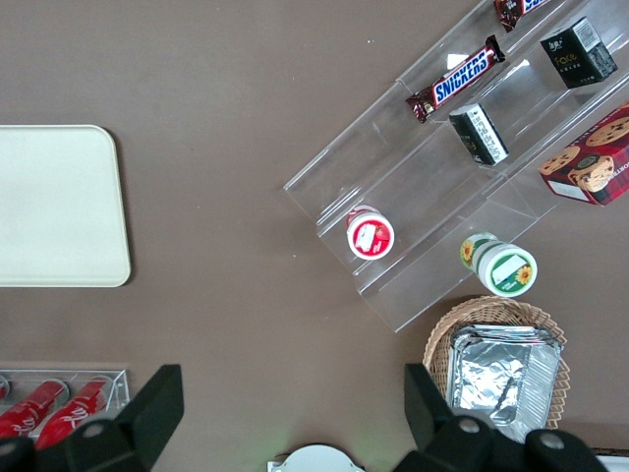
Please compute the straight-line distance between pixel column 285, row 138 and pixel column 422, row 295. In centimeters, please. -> 31.5 centimeters
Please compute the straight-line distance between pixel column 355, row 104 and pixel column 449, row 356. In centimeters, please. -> 41.0 centimeters
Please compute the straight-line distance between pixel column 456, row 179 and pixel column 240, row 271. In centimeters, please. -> 37.2 centimeters
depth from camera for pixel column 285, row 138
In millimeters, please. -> 585 millimeters
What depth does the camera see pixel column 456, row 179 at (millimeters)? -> 597 millimeters
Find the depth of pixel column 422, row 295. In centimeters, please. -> 59.3 centimeters
